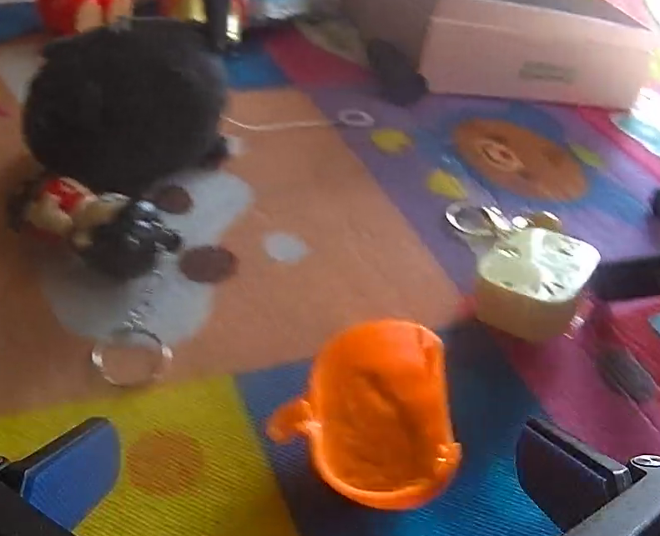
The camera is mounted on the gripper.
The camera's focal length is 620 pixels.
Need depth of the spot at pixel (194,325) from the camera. 21.2 centimetres
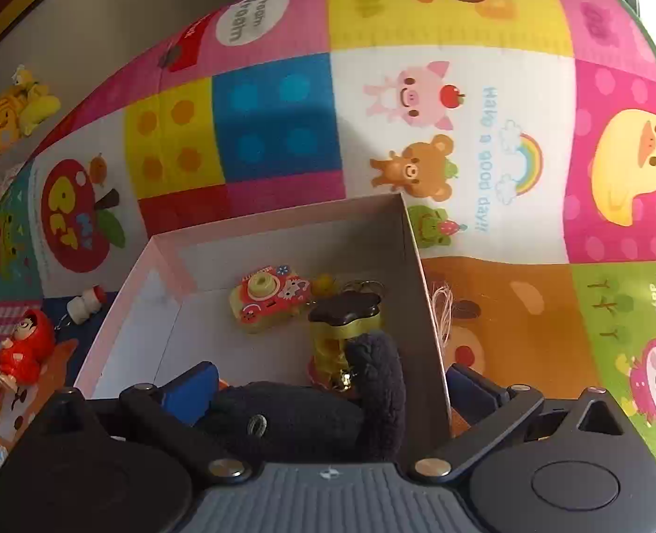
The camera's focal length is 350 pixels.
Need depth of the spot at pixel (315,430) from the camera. 10.3 centimetres
